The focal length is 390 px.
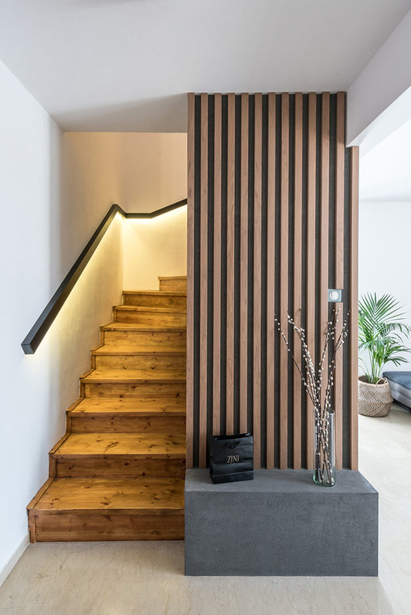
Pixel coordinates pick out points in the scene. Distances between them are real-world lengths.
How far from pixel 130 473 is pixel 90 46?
2380 mm

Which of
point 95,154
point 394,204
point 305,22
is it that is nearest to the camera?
point 305,22

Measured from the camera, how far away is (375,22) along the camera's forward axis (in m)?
1.62

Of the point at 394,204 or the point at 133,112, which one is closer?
the point at 133,112

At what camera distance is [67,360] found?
2.89m

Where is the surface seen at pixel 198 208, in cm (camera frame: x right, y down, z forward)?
(-4, -57, 228)

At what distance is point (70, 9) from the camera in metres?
1.55

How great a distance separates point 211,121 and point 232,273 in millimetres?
886

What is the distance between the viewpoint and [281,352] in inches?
88.7

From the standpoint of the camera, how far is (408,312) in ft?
17.6

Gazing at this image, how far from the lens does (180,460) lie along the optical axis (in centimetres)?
254

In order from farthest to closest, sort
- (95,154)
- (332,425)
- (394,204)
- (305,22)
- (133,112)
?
(394,204) > (95,154) > (133,112) > (332,425) > (305,22)

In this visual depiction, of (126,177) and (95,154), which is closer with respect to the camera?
(95,154)

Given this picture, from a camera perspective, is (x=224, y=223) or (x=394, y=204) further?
(x=394, y=204)

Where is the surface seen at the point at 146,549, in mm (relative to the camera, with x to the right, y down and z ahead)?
(-325, 1327, 2162)

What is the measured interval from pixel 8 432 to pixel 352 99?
2.54 meters

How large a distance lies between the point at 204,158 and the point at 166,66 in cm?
50

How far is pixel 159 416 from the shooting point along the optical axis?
285cm

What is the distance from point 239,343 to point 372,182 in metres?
3.30

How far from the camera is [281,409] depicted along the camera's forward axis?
88.4 inches

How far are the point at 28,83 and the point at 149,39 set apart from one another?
0.80 metres

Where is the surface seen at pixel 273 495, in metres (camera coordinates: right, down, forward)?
(0.34, 0.93, 1.95)

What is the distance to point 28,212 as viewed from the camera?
7.38ft
